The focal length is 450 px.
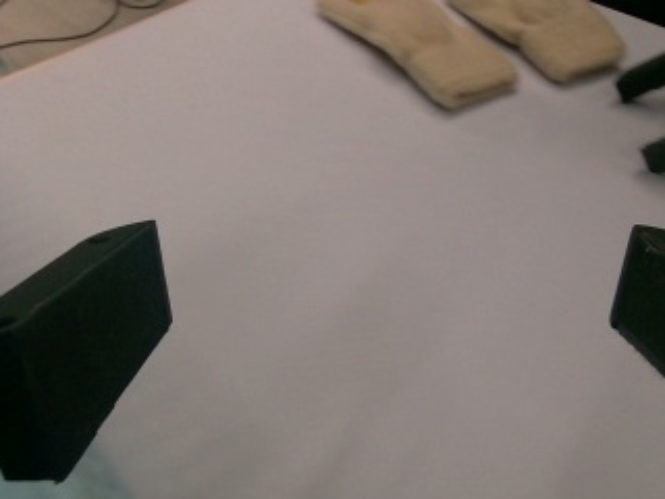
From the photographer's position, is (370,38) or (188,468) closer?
(188,468)

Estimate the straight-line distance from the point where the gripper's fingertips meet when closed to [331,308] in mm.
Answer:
133

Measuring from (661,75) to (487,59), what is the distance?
0.400 feet

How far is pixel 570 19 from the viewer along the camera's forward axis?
1.136ft

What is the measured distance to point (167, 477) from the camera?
191mm

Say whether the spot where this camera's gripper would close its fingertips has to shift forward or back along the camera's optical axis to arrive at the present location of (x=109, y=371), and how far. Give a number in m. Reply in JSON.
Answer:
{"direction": "back", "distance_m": 0.037}

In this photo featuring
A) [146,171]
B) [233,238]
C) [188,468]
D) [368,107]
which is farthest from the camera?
[368,107]

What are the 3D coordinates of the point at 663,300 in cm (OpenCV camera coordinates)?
(5.4, 0.8, 6.9)

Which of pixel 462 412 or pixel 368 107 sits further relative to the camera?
pixel 368 107

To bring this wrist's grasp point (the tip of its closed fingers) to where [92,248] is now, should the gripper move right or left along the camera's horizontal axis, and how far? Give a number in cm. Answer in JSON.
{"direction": "left", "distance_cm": 5.0}

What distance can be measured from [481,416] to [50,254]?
242 mm

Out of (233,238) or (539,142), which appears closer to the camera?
(233,238)

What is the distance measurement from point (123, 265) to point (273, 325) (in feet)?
0.528

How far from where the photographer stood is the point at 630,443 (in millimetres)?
191

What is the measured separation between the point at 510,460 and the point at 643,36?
397mm

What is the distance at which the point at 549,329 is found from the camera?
0.224 meters

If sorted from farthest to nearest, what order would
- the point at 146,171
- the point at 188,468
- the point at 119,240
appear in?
the point at 146,171
the point at 188,468
the point at 119,240

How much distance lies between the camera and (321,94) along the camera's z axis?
0.340 meters

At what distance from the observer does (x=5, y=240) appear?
10.48 inches

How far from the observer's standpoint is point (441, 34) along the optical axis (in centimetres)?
33.9

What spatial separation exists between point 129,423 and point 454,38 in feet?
1.090

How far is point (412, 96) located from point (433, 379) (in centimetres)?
21.6

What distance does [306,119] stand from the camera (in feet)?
1.060

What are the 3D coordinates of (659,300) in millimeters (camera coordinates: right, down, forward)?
(54, 8, 70)

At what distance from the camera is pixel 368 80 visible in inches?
13.73

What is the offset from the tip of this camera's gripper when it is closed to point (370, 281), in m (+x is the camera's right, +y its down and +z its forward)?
(0.009, 0.022, 0.136)

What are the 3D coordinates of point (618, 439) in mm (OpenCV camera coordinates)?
(128, 85, 192)
